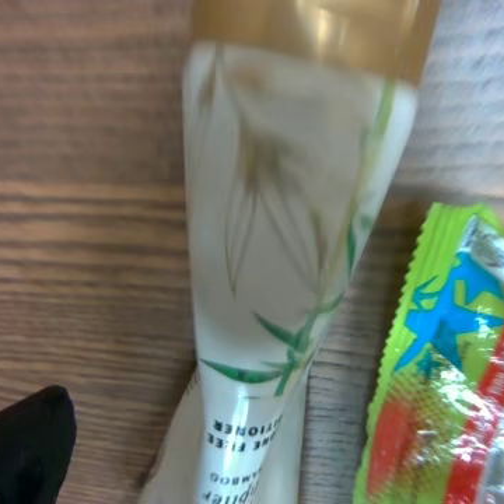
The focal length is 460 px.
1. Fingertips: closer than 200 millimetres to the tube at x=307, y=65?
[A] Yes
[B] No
A
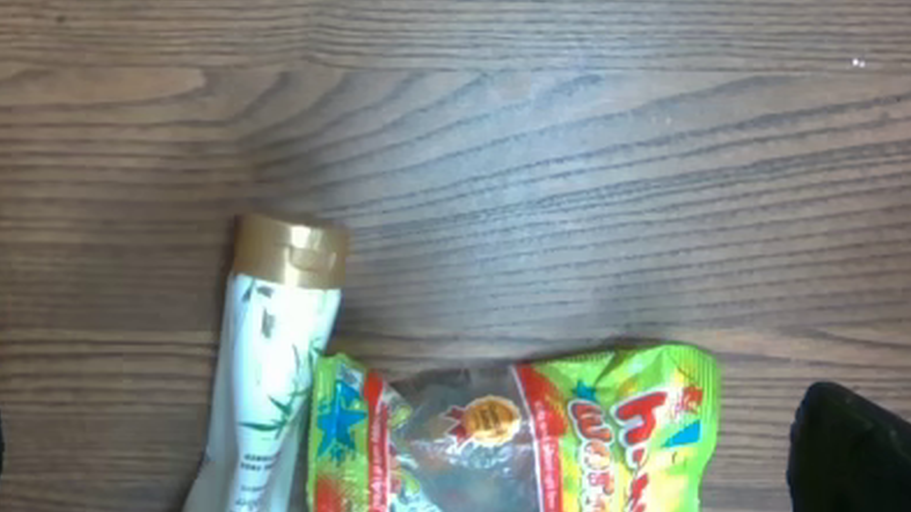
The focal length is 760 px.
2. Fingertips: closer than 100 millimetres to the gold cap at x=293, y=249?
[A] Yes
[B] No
B
